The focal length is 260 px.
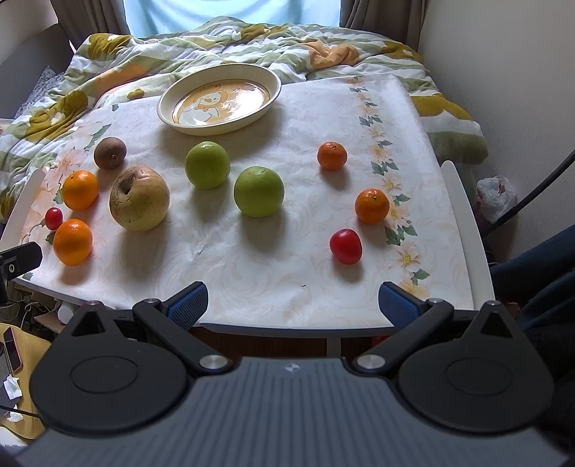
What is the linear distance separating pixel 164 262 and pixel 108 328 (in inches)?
8.14

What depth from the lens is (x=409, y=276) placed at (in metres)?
0.244

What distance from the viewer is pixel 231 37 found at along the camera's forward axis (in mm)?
961

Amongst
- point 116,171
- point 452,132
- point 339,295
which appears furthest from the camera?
point 452,132

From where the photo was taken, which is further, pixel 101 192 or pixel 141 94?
pixel 141 94

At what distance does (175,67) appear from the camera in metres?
0.826

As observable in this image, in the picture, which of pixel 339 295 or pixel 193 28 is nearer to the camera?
pixel 339 295

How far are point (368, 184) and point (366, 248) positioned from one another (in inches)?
3.36

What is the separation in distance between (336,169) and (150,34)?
1.728 meters

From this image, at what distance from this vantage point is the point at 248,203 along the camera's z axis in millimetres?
262

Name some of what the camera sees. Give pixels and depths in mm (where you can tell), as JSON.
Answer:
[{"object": "cream dish", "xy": [219, 98], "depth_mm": 399}, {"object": "red tomato", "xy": [345, 246], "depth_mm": 245}, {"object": "wall", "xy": [503, 89], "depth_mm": 571}, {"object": "cloth-covered table", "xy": [251, 259], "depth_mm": 259}, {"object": "big yellow apple", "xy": [139, 197], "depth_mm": 233}, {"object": "phone", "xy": [13, 348]}]

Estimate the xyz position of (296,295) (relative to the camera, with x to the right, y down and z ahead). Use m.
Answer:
(0.005, 0.068, 0.238)

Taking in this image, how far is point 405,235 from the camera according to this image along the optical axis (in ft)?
0.884

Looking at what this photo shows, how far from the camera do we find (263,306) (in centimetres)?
23.2

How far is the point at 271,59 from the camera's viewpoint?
828mm

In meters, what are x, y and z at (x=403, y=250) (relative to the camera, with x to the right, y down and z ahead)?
(0.117, 0.031, 0.260)

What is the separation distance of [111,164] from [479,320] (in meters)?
0.418

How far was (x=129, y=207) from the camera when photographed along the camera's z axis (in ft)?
0.756
